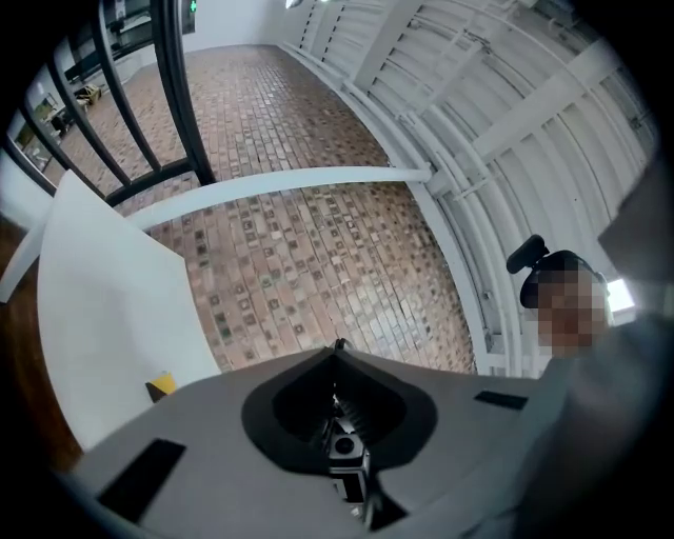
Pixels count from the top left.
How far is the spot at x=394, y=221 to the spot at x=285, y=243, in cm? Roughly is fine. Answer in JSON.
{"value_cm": 88}
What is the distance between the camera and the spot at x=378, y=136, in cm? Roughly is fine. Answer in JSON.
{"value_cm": 158}
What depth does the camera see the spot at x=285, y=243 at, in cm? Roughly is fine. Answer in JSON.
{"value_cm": 90}
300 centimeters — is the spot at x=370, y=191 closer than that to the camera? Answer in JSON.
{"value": true}
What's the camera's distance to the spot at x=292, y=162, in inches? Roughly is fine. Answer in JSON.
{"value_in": 42}
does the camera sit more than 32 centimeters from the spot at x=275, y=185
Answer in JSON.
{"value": true}
